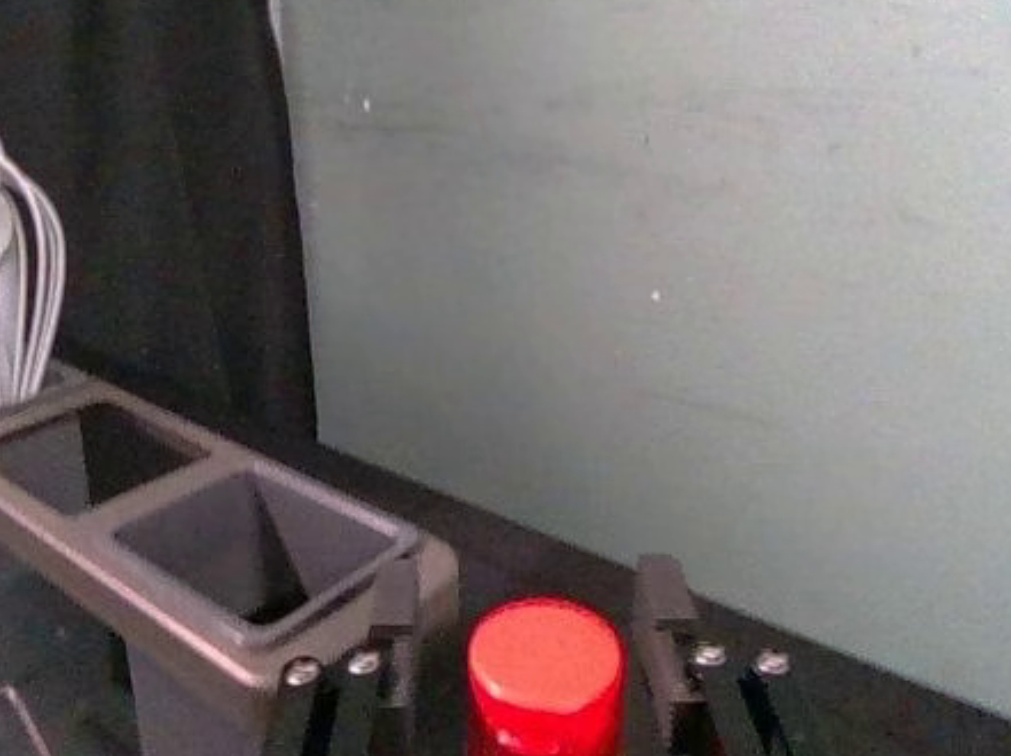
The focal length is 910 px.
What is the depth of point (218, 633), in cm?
18.4
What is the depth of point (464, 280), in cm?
87.6
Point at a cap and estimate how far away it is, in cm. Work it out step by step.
Pixel: (544, 686)
Edge pixels: (468, 694), (624, 694)
Size in pixels = 624 − 468 = 156 px
True size ≈ 2.8 cm
Distance = focal length × true size ÷ size in pixels = 910 × 2.8 ÷ 156 = 16.3 cm
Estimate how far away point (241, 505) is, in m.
0.247
